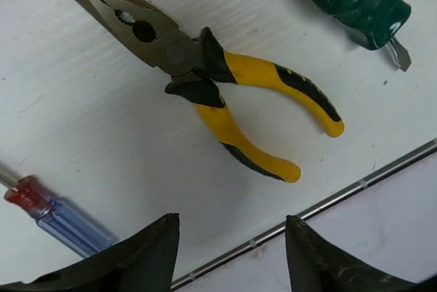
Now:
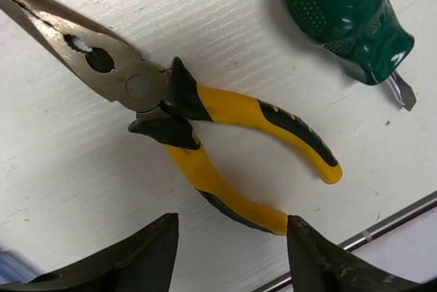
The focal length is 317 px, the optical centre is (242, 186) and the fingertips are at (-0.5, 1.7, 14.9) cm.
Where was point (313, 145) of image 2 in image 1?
[320, 103]
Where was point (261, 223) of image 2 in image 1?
[274, 171]
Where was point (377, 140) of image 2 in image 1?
[375, 98]
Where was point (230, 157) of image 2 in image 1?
[248, 113]
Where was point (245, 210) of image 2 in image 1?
[261, 160]
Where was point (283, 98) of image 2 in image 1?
[295, 60]
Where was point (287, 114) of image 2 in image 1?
[299, 76]
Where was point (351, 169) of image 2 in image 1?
[352, 124]
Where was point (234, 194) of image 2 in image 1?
[252, 146]
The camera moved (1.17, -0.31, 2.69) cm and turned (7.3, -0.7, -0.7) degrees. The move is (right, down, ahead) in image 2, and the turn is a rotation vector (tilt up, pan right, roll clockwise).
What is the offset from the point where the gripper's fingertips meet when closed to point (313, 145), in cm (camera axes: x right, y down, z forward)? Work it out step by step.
In image 1: (320, 103)
Lens distortion: small
Without the rotation = (320, 103) rotated by (-7.3, 0.7, 0.7) degrees = (323, 146)
Parallax in x = 323 − 313 = 10 px
Pixels from centre = 323 − 242 = 81 px
Depth = (focal length × move right − pixels from centre × move ahead) / parallax = (317 × 1.17 − 81 × 2.69) / 10 = (370.89 − 217.89) / 10 = 153 / 10 = 15.3 cm
Right of the camera = (x − centre x) × depth / focal length = (313 − 242) × 15.3 / 317 = 3.4 cm
Down from the camera = (y − centre y) × depth / focal length = (145 − 186) × 15.3 / 317 = -2.0 cm
Offset = (right, down, depth) − fingertips = (3.4, -2.0, 15.3) − (-0.5, 1.7, 14.9) = (3.9, -3.7, 0.4) cm
Would the fingertips close on that exact spot? no
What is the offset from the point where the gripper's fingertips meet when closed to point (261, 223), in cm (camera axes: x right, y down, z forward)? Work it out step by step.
In image 1: (274, 171)
Lens distortion: small
Without the rotation = (274, 171) rotated by (-7.3, 0.7, 0.7) degrees = (278, 212)
Parallax in x = 278 − 261 = 17 px
Pixels from centre = 278 − 242 = 36 px
Depth = (focal length × move right − pixels from centre × move ahead) / parallax = (317 × 1.17 − 36 × 2.69) / 17 = (370.89 − 96.84) / 17 = 274.05 / 17 = 16.1 cm
Right of the camera = (x − centre x) × depth / focal length = (261 − 242) × 16.1 / 317 = 1.0 cm
Down from the camera = (y − centre y) × depth / focal length = (223 − 186) × 16.1 / 317 = 1.9 cm
Offset = (right, down, depth) − fingertips = (1.0, 1.9, 16.1) − (-0.5, 1.7, 14.9) = (1.5, 0.2, 1.2) cm
Would the fingertips close on that exact spot? maybe
